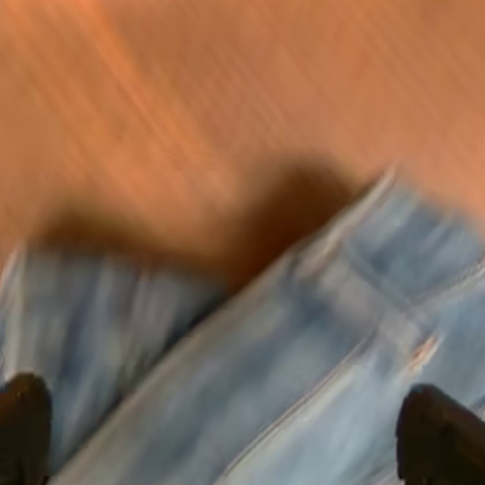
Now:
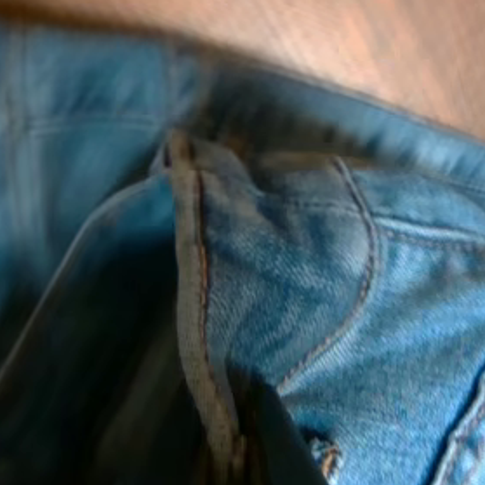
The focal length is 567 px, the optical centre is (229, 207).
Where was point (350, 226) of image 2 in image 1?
out of view
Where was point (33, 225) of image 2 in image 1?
out of view
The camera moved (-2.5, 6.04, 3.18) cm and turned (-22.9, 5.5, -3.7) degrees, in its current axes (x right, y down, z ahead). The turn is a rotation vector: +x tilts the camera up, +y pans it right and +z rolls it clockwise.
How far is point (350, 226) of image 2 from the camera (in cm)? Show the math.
Match in image 1: out of view, so can't triangulate
Depth ≈ 18.3 cm
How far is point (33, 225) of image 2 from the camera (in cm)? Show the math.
Match in image 1: out of view, so can't triangulate
Depth ≈ 17.3 cm
